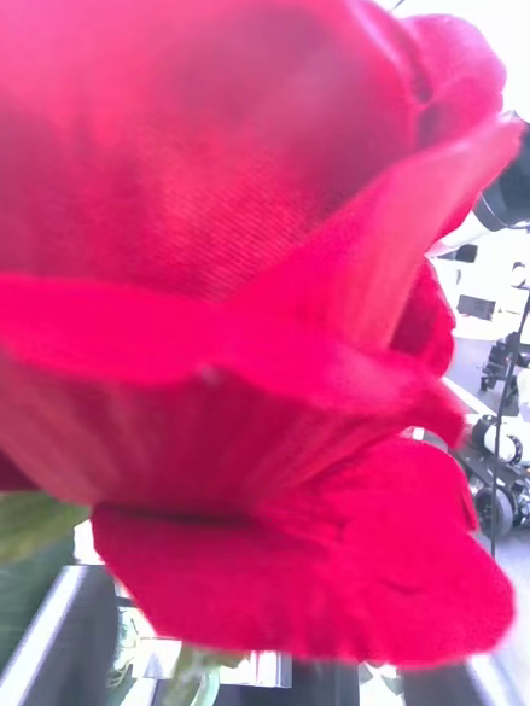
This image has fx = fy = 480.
The range from the camera to the surface at (514, 444) is 2.3 metres.
The surface at (520, 426) sits 2.3 metres from the camera.
The distance from the camera to the surface at (473, 404) is 3.2 metres.
The surface at (482, 488) has a depth from the camera of 2.2 metres.
The distance from the camera to the surface at (528, 610) is 1.6 metres.
The segment joining the surface at (528, 610) and the surface at (520, 426) has a length of 0.9 metres.
